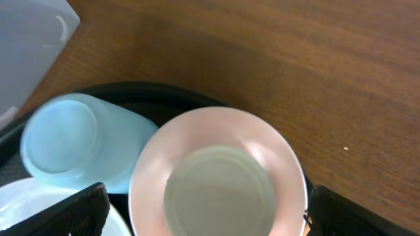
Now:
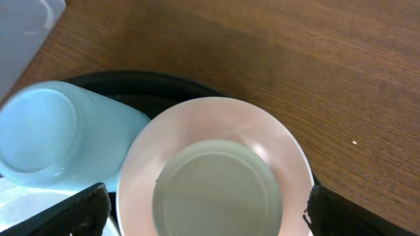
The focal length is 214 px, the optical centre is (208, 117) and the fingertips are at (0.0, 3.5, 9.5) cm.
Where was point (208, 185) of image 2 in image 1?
[212, 185]
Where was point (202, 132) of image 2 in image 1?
[206, 139]
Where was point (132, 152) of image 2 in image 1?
[142, 157]
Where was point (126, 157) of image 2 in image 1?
[137, 161]
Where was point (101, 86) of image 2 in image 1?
[112, 95]
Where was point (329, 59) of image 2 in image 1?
[322, 72]
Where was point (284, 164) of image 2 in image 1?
[279, 168]
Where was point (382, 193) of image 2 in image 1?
[371, 195]
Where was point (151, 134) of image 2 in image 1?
[159, 141]
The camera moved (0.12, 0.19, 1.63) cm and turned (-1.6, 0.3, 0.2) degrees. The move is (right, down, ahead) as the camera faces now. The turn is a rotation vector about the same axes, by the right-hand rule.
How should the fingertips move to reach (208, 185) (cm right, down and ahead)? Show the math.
Same point in image 1: (212, 185)
Lens distortion: small
Without the rotation = (212, 185) rotated by (1.6, -0.3, -0.2) degrees = (211, 178)
Shift in y = 178 - 185 = -7 px, too small to triangulate
Depth by eye ≈ 9.3 cm
Right of the camera = (x - centre x) * depth / focal length = (208 - 208) * 9.3 / 214 = 0.0 cm
Down from the camera = (y - centre y) * depth / focal length = (185 - 117) * 9.3 / 214 = 3.0 cm
Offset = (right, down, depth) - fingertips = (0.0, 3.0, 9.3) - (0.0, 3.5, 9.5) = (0.0, -0.5, -0.2) cm
Between the fingers? yes
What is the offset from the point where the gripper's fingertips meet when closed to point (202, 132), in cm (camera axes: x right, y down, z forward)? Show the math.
Same point in image 1: (206, 139)
Lens distortion: small
Without the rotation = (206, 139) rotated by (1.6, -0.3, -0.2) degrees = (205, 133)
Shift in x = 205 - 202 = 3 px, too small to triangulate
Depth by eye ≈ 13.8 cm
Right of the camera = (x - centre x) * depth / focal length = (202 - 208) * 13.8 / 214 = -0.4 cm
Down from the camera = (y - centre y) * depth / focal length = (132 - 117) * 13.8 / 214 = 1.0 cm
Offset = (right, down, depth) - fingertips = (-0.4, 1.0, 13.8) - (0.0, 3.5, 9.5) = (-0.4, -2.5, 4.3) cm
Between the fingers? no
